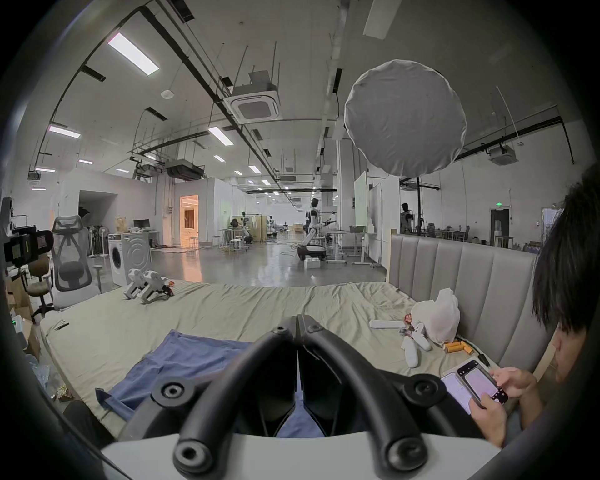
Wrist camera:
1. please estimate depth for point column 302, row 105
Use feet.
It's roughly 16.6 ft from the lens.
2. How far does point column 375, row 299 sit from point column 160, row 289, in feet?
Roughly 4.2 ft.
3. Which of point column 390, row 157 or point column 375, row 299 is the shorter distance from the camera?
That's point column 375, row 299.
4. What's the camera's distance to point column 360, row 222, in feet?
Estimated at 13.9 ft.
